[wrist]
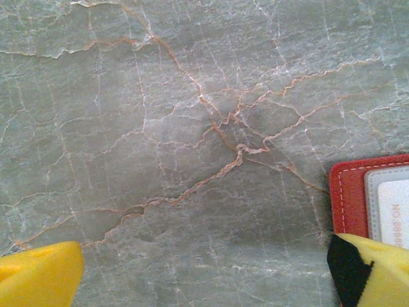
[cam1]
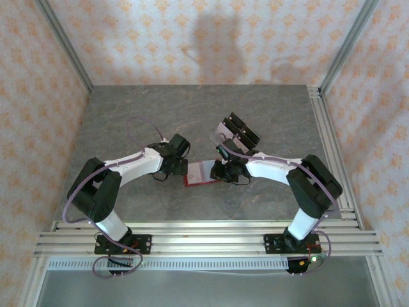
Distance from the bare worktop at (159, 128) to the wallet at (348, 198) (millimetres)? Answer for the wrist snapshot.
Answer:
around 89 millimetres
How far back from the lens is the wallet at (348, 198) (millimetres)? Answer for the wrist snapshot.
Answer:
around 108 millimetres
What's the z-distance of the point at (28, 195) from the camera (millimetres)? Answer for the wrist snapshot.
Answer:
around 128 millimetres
